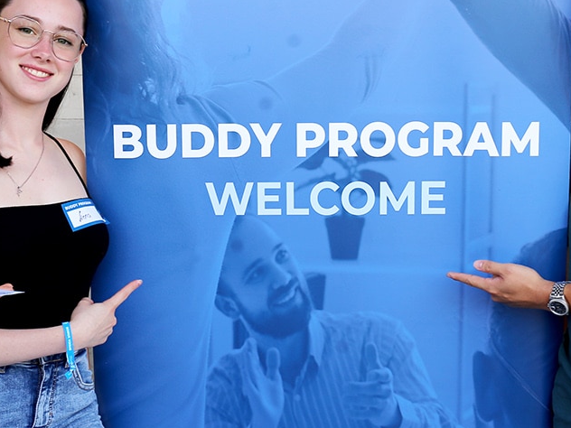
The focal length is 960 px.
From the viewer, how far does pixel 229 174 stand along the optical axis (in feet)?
6.34

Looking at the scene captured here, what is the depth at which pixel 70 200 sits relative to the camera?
1828mm

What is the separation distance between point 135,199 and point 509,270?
748mm

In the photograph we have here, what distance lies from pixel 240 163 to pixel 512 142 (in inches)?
21.1

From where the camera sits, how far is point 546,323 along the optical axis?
1929mm

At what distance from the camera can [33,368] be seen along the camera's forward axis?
67.7 inches

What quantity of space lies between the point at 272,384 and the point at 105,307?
0.38 meters

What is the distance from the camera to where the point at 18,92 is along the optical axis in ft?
5.89

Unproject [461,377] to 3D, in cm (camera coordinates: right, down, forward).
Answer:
(36, 33, 192)

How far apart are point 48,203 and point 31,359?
11.4 inches

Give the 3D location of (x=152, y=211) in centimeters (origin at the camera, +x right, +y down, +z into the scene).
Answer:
(-27, 0, 194)

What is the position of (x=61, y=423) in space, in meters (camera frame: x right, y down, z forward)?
(-0.41, 0.39, 1.74)

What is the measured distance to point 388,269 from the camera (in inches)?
75.8

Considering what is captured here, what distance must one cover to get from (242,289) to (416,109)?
1.62ft

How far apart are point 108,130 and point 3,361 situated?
0.52 m

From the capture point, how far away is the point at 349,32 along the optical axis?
1910 millimetres

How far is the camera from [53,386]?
5.67 ft

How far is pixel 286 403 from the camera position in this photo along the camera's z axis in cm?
193
